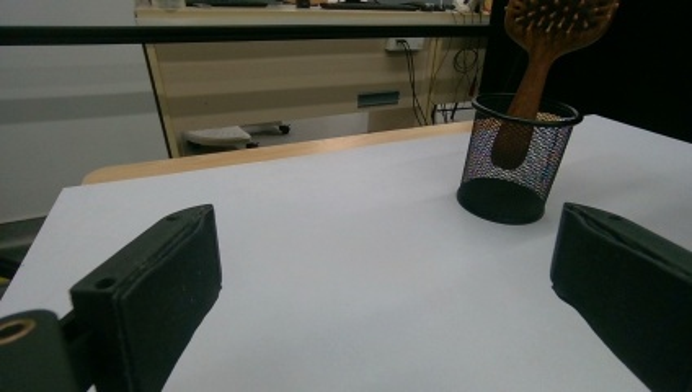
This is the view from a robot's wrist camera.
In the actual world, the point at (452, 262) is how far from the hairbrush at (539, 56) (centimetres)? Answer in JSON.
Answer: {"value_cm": 19.7}
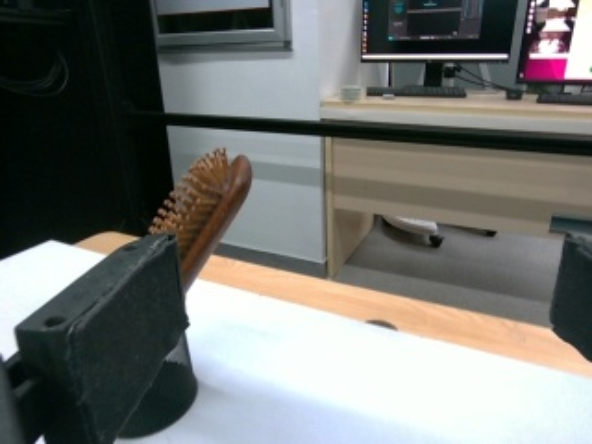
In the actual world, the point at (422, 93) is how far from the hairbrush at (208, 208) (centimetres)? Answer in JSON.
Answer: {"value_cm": 142.9}
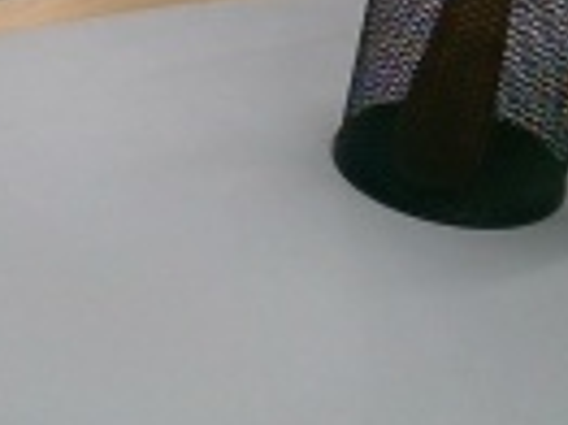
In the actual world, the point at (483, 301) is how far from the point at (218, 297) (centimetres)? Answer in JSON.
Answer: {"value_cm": 8.0}
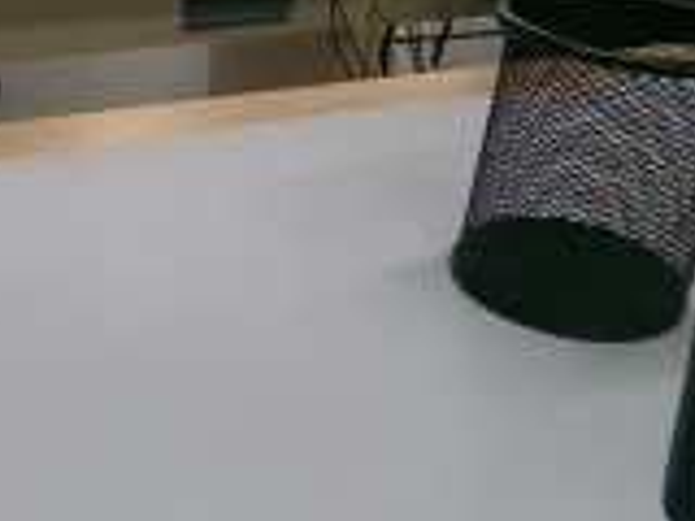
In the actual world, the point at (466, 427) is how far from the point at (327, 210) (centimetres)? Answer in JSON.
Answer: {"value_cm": 14.6}
